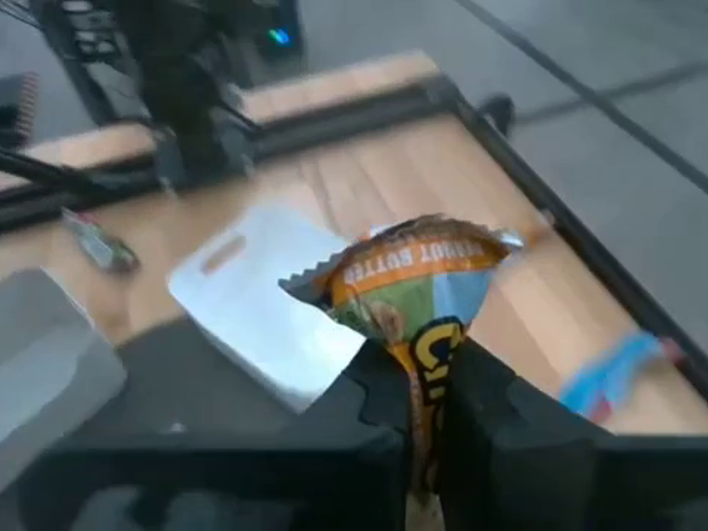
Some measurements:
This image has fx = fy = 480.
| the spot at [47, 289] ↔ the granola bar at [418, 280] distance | 50.4 cm |
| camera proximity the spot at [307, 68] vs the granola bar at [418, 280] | The granola bar at [418, 280] |
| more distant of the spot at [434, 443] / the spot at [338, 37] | The spot at [338, 37] |
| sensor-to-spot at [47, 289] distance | 47.6 cm |
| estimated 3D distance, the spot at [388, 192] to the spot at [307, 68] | 226.4 cm |
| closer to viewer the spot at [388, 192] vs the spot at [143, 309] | The spot at [143, 309] |
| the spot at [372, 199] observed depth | 60.4 cm |
